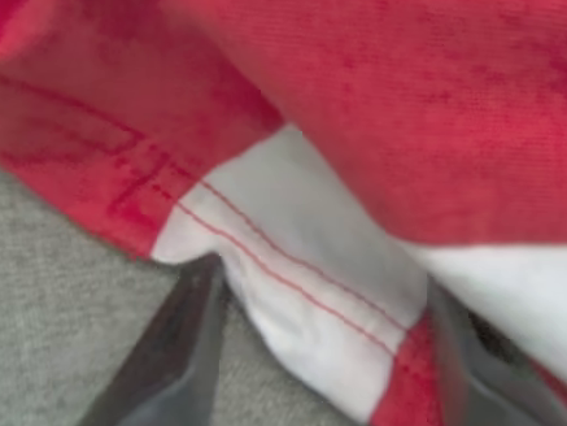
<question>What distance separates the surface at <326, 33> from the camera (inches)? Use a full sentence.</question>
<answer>The surface at <326, 33> lies at roughly 3 inches from the camera.</answer>
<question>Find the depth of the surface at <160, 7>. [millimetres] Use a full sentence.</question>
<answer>The distance from the camera to the surface at <160, 7> is 76 millimetres.</answer>
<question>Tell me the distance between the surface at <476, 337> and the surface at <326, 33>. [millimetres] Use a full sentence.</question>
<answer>Taking depth into account, the surface at <476, 337> and the surface at <326, 33> are 44 millimetres apart.</answer>
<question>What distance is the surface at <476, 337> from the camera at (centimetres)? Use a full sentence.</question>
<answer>In camera coordinates, the surface at <476, 337> has a depth of 8 centimetres.</answer>
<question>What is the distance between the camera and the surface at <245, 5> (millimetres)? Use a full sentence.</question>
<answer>The distance between the lens and the surface at <245, 5> is 72 millimetres.</answer>
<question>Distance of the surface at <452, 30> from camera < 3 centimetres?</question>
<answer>no</answer>
